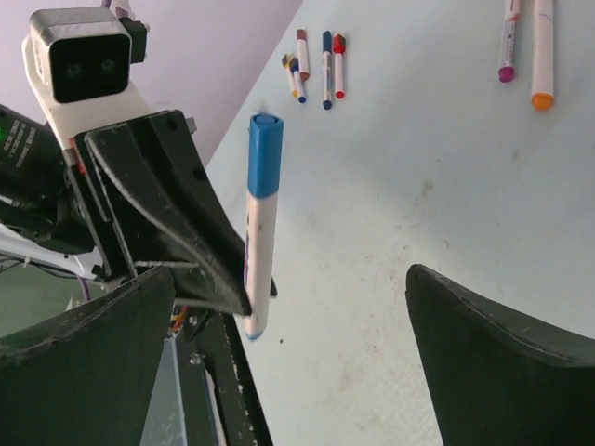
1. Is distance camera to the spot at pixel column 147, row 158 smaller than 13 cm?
no
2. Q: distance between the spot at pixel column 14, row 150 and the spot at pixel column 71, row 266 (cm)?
It comes to 29.6 cm.
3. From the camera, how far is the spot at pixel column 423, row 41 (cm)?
It's 39.8 cm away.
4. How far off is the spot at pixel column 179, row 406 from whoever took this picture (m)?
That's 0.527 m.
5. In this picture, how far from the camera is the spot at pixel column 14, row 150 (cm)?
Depth: 24.0 cm.
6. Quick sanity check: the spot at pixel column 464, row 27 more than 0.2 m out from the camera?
yes
